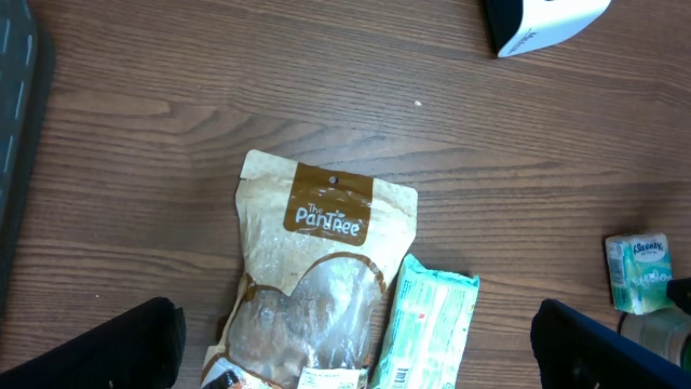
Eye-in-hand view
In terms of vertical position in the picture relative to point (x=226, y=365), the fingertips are further up.
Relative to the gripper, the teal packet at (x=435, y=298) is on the right.
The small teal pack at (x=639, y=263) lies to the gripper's right.
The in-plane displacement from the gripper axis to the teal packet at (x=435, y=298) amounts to 3.0 inches to the right and 5.6 inches down.
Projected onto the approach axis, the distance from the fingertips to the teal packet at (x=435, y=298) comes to 6.4 inches.
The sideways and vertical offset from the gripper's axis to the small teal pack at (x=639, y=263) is 11.3 inches to the right and 5.4 inches down.
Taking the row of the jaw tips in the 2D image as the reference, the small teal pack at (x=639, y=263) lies above it.
